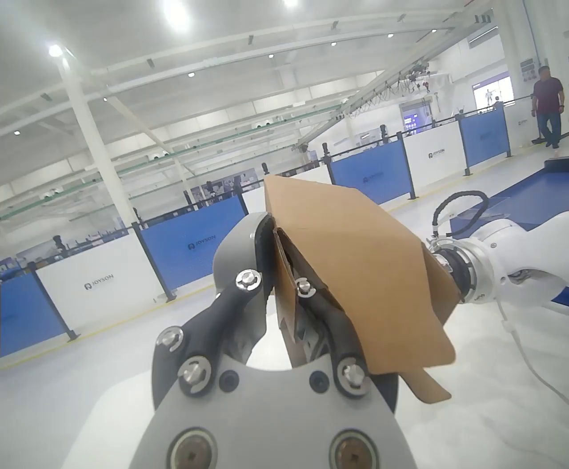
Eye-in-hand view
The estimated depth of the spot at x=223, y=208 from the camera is 319.0 cm.
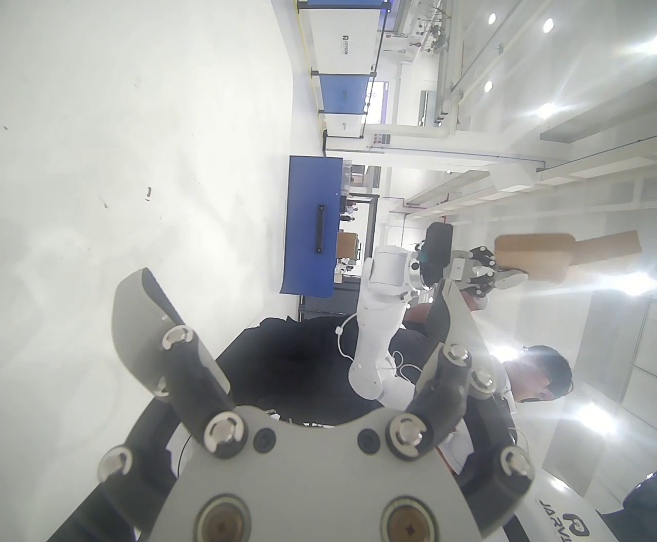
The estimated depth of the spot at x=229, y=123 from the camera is 32.5 cm.
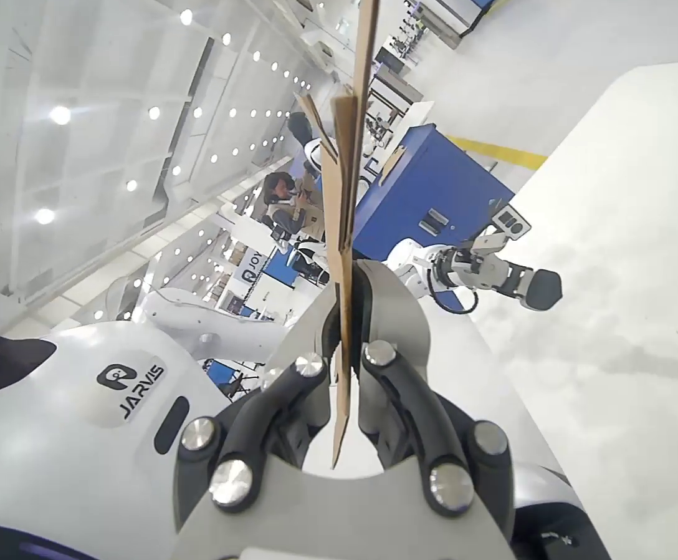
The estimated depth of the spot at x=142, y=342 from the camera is 35.2 cm.
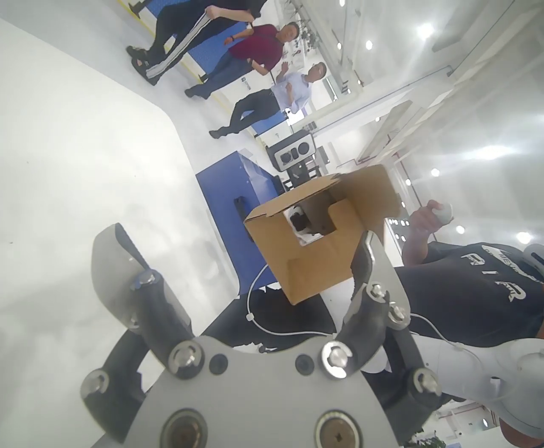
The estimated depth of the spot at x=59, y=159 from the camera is 27.5 cm.
